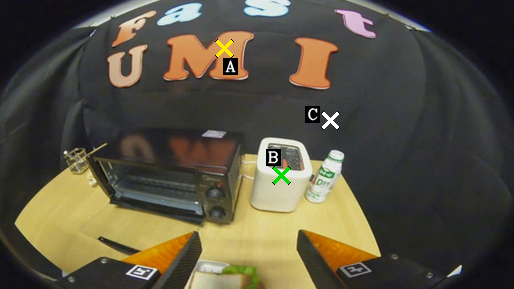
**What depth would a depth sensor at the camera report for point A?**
about 67.2 cm

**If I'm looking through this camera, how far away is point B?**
about 39.2 cm

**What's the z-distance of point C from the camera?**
about 78.1 cm

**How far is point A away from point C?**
about 57.9 cm

